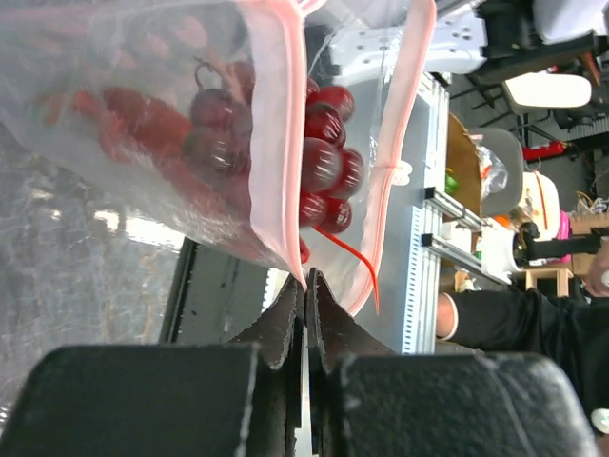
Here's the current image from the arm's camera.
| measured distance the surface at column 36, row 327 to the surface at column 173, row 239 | 161 mm. |
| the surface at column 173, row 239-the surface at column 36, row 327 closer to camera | The surface at column 36, row 327. |
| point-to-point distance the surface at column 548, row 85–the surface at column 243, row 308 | 2721 mm. |
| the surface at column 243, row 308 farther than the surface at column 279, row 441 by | 442 mm. |
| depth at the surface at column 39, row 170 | 366 mm. |
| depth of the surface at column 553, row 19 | 403 mm. |
